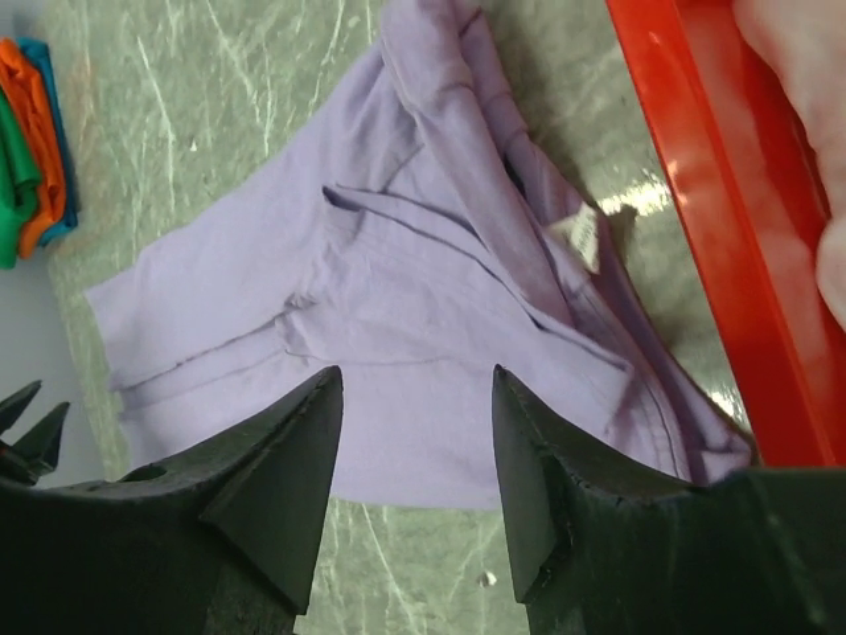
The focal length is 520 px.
- What lateral direction should the gripper take to approach the lavender cloth near (384, 252)?
= left
- Can you confirm whether the gripper is to the right of the red tray near (735, 155)? Answer yes or no.
= No.
- The red tray near (735, 155) is fixed. To meet it, should the lavender cloth near (384, 252) go farther from the camera or closer to the camera? Reply with one of those two words.
= closer
